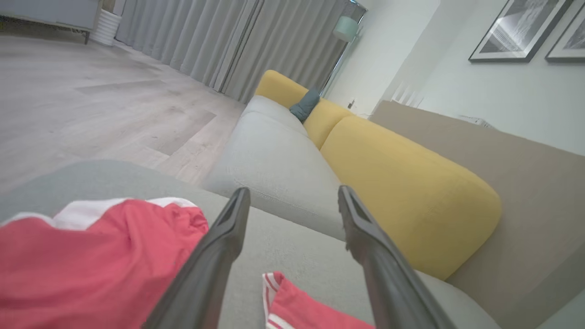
Who is nearer to the camera, point (175, 175) or point (481, 97)?
Point (175, 175)
How far does the camera sit from point (470, 124) in m?
1.02 metres
Say which is nearer to the lens: point (431, 49) or point (85, 154).
Point (85, 154)
Is point (85, 59) further away from the camera than point (322, 51)?
No
